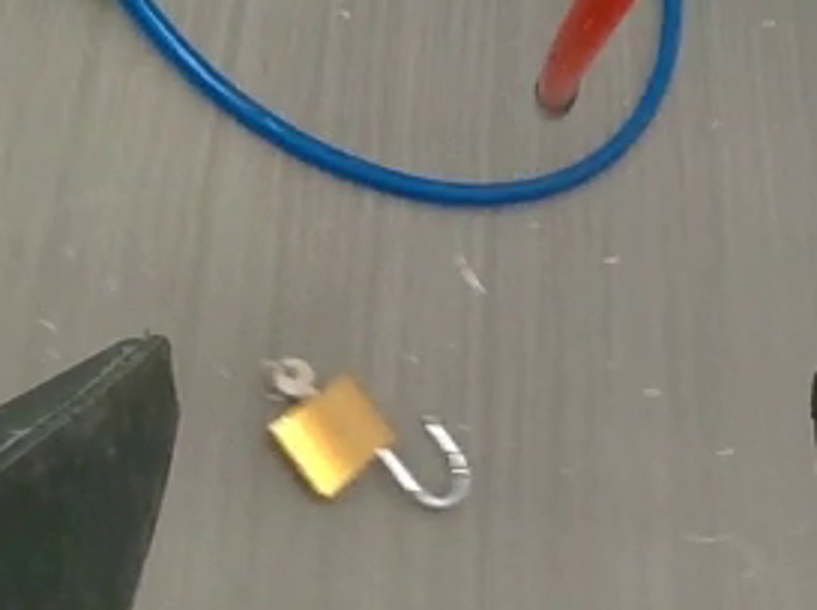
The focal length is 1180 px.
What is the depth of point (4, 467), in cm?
10.1
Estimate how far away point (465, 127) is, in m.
0.659
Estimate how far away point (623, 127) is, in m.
0.719
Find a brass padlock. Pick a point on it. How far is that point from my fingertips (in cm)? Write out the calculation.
Where the fingertips would meet: pixel (490, 369), depth: about 14.9 cm
Brass padlock: pixel (333, 426), depth: about 53.0 cm
Forward = object depth - fingertip depth = 53.0 - 14.9 = 38.1 cm
Right of the fingertips: about -7.6 cm
Down from the fingertips: about 7.1 cm
Total distance = sqrt(forward^2 + right^2 + down^2) = sqrt(38.1^2 + (-7.6)^2 + 7.1^2) = 39.5 cm
